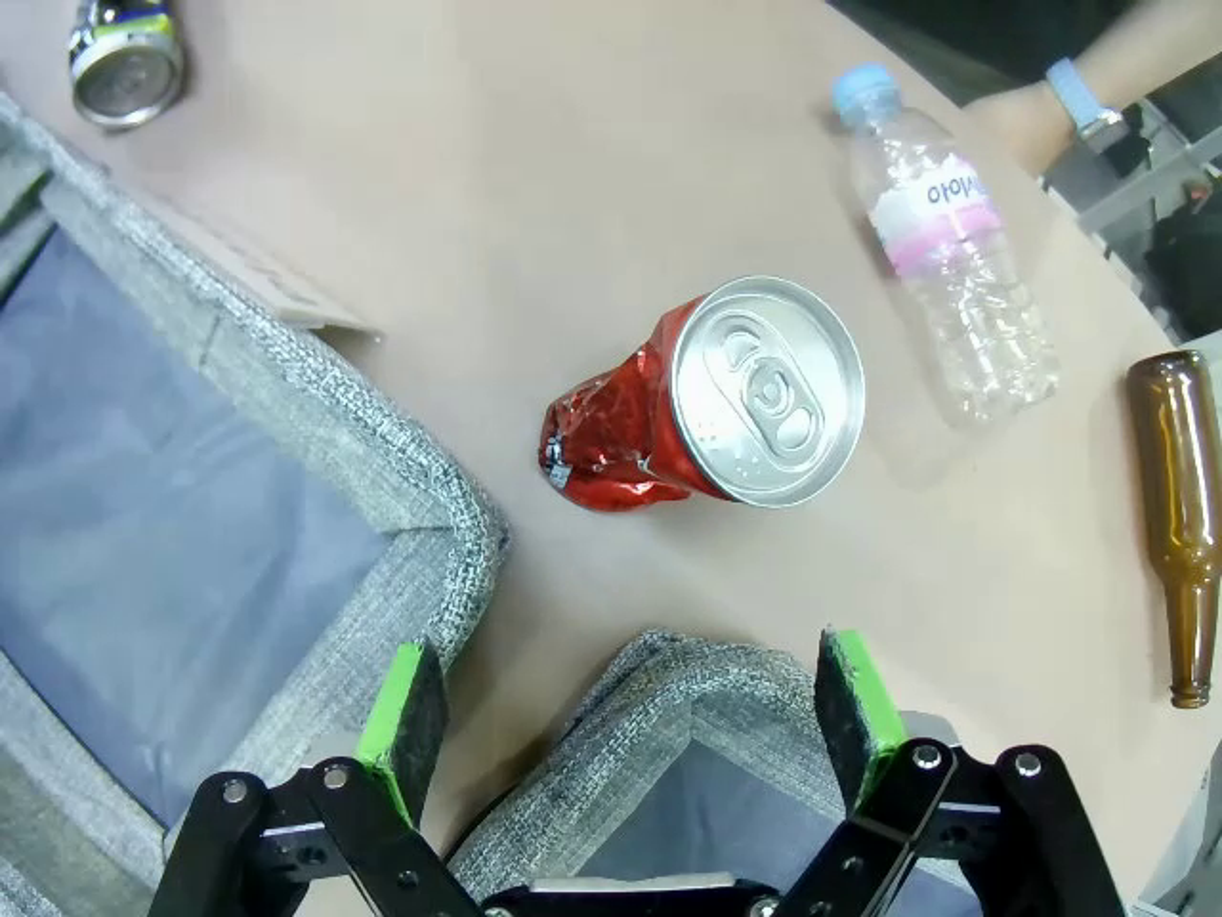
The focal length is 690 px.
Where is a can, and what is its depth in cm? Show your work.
Pixel: (736, 405)
Opposite edges: (698, 296), (703, 491)
Size in the image = √((703 - 698)² + (491 - 296)²) = 195 px
Real size ≈ 4.2 cm
Distance = focal length · real size / size in the image = 690 · 4.2 / 195 = 14.9 cm
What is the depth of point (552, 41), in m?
0.284
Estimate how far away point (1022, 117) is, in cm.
32.9
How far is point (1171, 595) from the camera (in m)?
0.290
